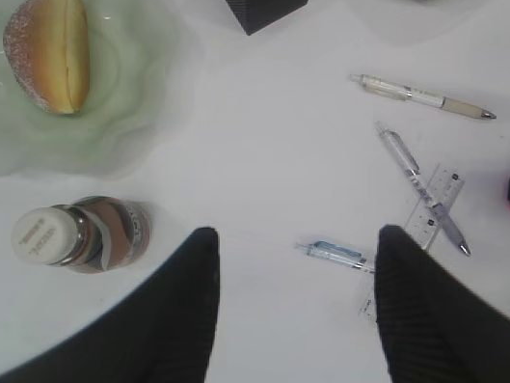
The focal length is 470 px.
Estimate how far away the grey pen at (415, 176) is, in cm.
43.1
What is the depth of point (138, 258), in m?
0.419
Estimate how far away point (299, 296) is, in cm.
42.7
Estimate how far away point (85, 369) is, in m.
0.064
